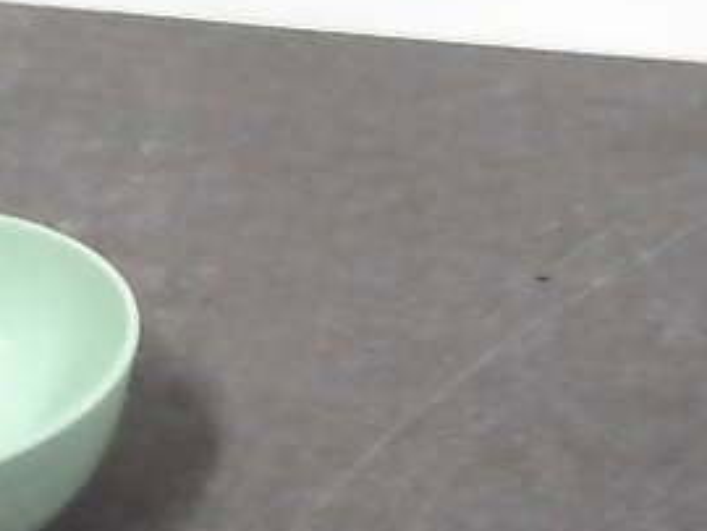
As for the spot at pixel (569, 142) and the spot at pixel (496, 516), the farther away is the spot at pixel (569, 142).
Of the spot at pixel (137, 168) and the spot at pixel (621, 129), the one in front from the camera's view is the spot at pixel (137, 168).
The estimated depth of the spot at pixel (606, 234) from the camera is 504 mm.
The camera is separated from the spot at pixel (126, 482) by 334 mm.
From the look of it, the spot at pixel (420, 490) is 341 mm from the camera.
